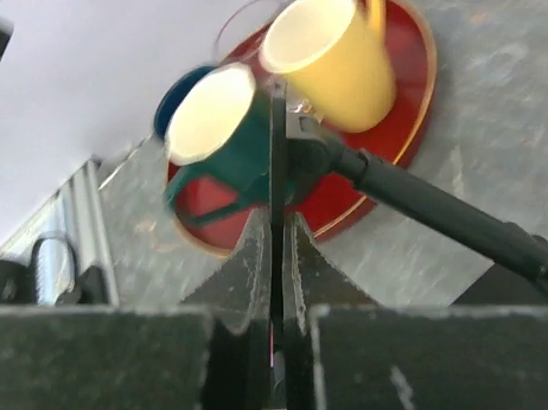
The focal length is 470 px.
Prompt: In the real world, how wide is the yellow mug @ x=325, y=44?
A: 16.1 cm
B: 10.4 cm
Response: B: 10.4 cm

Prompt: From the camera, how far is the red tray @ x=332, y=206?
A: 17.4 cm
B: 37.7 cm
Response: B: 37.7 cm

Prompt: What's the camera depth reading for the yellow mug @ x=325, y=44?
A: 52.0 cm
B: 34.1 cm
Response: B: 34.1 cm

